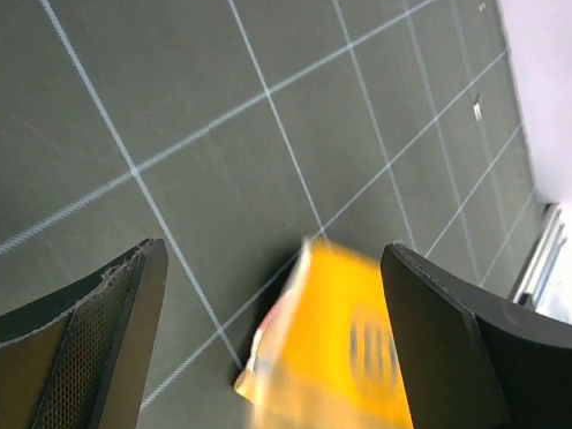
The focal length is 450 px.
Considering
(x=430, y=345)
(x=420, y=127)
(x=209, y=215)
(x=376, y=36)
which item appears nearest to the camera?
(x=430, y=345)

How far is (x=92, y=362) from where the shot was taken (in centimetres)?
9.3

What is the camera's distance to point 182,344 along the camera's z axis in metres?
0.256

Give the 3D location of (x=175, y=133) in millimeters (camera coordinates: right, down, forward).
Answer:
(-61, -45, 250)

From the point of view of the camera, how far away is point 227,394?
279mm

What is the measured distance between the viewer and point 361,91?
1.217ft

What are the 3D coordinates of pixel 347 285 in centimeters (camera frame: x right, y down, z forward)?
(4.3, 5.0, 32.0)

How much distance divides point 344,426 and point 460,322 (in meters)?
0.255

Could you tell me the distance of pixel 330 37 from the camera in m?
0.342

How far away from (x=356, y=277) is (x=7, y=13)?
25.7 cm

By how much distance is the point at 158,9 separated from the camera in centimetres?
24.0

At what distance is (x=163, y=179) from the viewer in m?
0.245

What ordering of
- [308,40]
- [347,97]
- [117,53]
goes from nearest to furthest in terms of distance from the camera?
[117,53] < [308,40] < [347,97]

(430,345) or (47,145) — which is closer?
(430,345)

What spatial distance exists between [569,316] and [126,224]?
86.3 centimetres

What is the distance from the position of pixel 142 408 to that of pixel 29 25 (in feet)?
0.638

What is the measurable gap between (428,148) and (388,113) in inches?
3.03

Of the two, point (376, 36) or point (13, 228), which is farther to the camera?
point (376, 36)

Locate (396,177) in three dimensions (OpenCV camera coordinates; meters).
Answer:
(0.100, -0.034, 0.410)

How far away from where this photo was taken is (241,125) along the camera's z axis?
0.282 metres

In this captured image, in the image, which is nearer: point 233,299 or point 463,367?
point 463,367

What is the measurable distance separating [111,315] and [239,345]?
192 millimetres

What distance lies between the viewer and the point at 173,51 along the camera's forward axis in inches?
9.74
